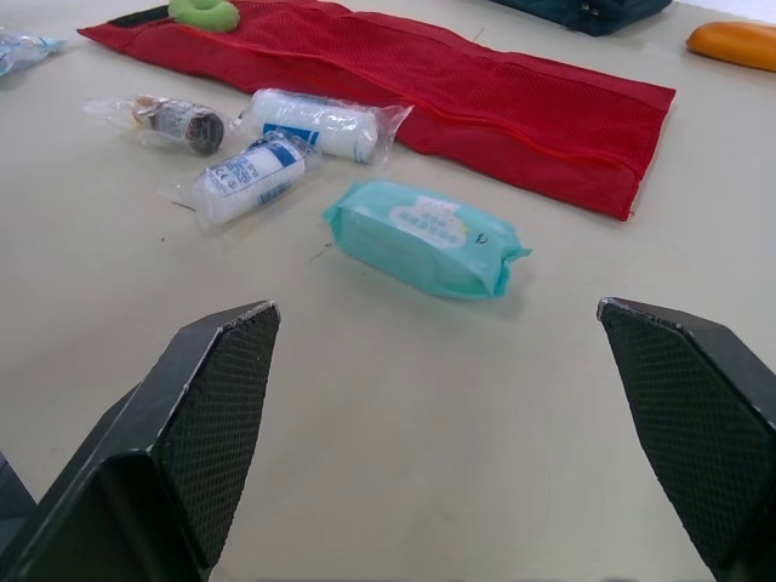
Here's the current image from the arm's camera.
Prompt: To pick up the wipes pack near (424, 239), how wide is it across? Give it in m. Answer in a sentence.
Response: In reality, the wipes pack near (424, 239) is 0.050 m wide.

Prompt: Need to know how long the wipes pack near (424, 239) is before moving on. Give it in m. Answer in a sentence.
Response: The length of the wipes pack near (424, 239) is about 0.094 m.

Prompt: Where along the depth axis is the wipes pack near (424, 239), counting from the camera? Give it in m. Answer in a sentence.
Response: The wipes pack near (424, 239) appears at a camera distance of 0.229 m.

